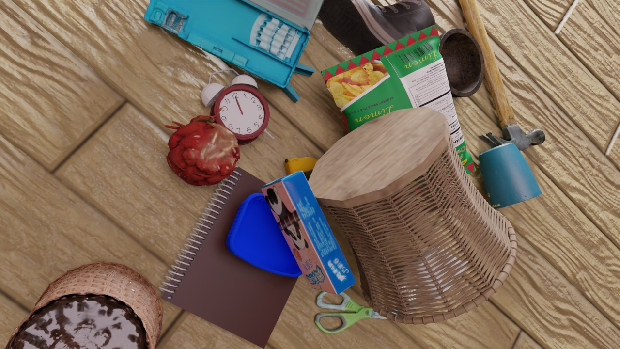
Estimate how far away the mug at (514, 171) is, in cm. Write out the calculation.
Opposite edges: (498, 145), (518, 203)
Physical size ≈ 11.0 cm
Size in pixels = √((518 - 498)² + (203 - 145)²) = 61 px
Focal length ≈ 440 px
Distance from the camera = focal length · physical size / size in pixels = 440 · 11.0 / 61 = 79.3 cm
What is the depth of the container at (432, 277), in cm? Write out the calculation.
Opposite edges: (444, 248), (408, 300)
Physical size ≈ 9.8 cm
Size in pixels = √((444 - 408)² + (300 - 248)²) = 63 px
Distance from the camera = focal length · physical size / size in pixels = 440 · 9.8 / 63 = 68.4 cm
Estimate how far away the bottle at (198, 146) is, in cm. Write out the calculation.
Opposite edges: (166, 156), (240, 156)
Physical size ≈ 10.0 cm
Size in pixels = 240 - 166 = 74 px
Distance from the camera = focal length · physical size / size in pixels = 440 · 10.0 / 74 = 59.5 cm
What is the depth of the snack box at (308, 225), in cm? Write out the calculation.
Opposite edges: (281, 177), (338, 293)
Physical size ≈ 16.4 cm
Size in pixels = √((338 - 281)² + (293 - 177)²) = 129 px
Distance from the camera = focal length · physical size / size in pixels = 440 · 16.4 / 129 = 55.9 cm
